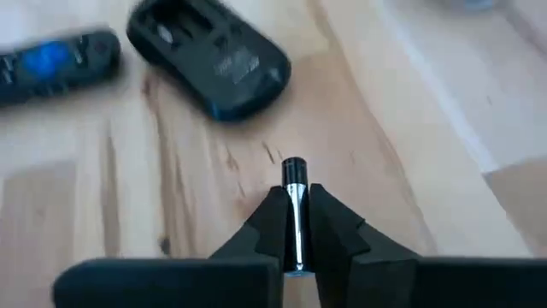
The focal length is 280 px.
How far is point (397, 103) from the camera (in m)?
0.166
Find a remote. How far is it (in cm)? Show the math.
Pixel: (65, 63)
Opposite edges: (52, 40), (64, 93)
Size in the image = sqrt((64 - 52)**2 + (93 - 40)**2) = 54 px
True size ~ 3.6 cm
Depth = focal length * true size / size in the image = 280 * 3.6 / 54 = 18.7 cm
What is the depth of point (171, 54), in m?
0.164
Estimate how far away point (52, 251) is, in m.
0.146
